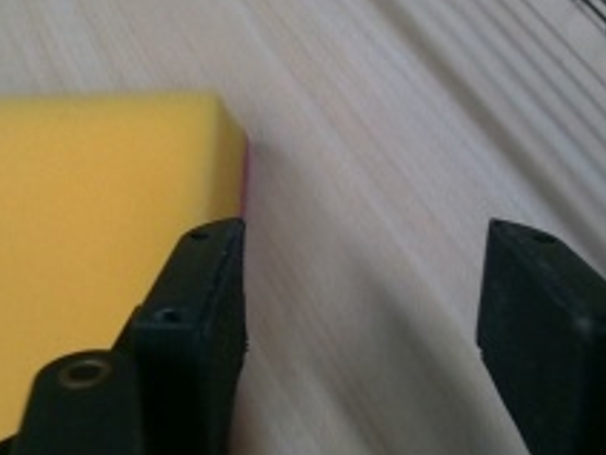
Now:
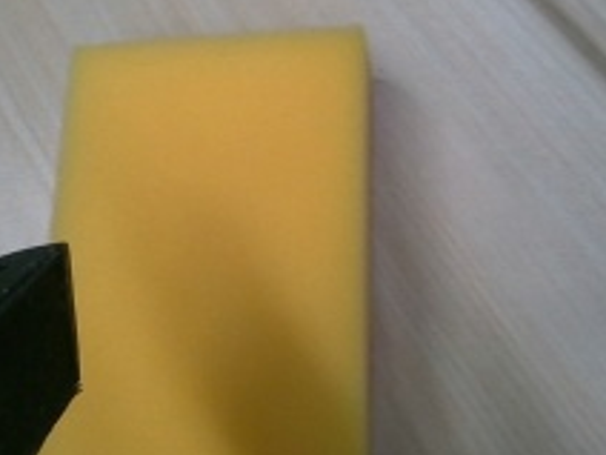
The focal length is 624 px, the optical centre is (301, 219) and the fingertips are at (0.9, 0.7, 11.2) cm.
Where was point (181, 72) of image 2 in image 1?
[17, 134]
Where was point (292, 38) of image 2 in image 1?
[141, 101]
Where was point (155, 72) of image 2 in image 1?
out of view
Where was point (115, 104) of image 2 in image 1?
out of view
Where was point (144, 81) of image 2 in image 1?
out of view
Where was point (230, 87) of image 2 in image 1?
[68, 152]
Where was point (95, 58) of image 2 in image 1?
out of view
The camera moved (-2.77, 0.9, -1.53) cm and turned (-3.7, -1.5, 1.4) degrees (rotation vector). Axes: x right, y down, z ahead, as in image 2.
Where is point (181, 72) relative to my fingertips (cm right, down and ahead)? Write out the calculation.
In image 1: (17, 134)
Lens distortion: small
Without the rotation = (17, 134) rotated by (3.7, 1.5, -1.4) degrees = (31, 101)
Shift in x = 31 - 181 = -150 px
Pixels from centre = 31 - 301 = -270 px
Depth = (focal length * move right - pixels from centre * move ahead) / shift = (624 * (-2.77) - (-270) * (-1.53)) / (-150) = (-1728.48 - 413.1) / (-150) = -2141.58 / (-150) = 14.3 cm
Right of the camera = (x - centre x) * depth / focal length = (181 - 301) * 14.3 / 624 = -2.8 cm
Down from the camera = (y - centre y) * depth / focal length = (72 - 219) * 14.3 / 624 = -3.4 cm
From the fingertips = (right, down, depth) - fingertips = (-2.8, -3.4, 14.3) - (0.9, 0.7, 11.2) = (-3.7, -4.1, 3.1) cm
If I closed now, would that point be between the fingertips? no
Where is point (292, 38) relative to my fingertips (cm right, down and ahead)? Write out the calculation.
In image 1: (141, 101)
Lens distortion: small
Without the rotation = (141, 101) rotated by (3.7, 1.5, -1.4) degrees = (153, 63)
Shift in x = 153 - 292 = -139 px
Pixels from centre = 153 - 301 = -148 px
Depth = (focal length * move right - pixels from centre * move ahead) / shift = (624 * (-2.77) - (-148) * (-1.53)) / (-139) = (-1728.48 - 226.44) / (-139) = -1954.92 / (-139) = 14.1 cm
Right of the camera = (x - centre x) * depth / focal length = (292 - 301) * 14.1 / 624 = -0.2 cm
Down from the camera = (y - centre y) * depth / focal length = (38 - 219) * 14.1 / 624 = -4.1 cm
From the fingertips = (right, down, depth) - fingertips = (-0.2, -4.1, 14.1) - (0.9, 0.7, 11.2) = (-1.1, -4.8, 2.9) cm
If I closed now, would that point be between the fingertips? no
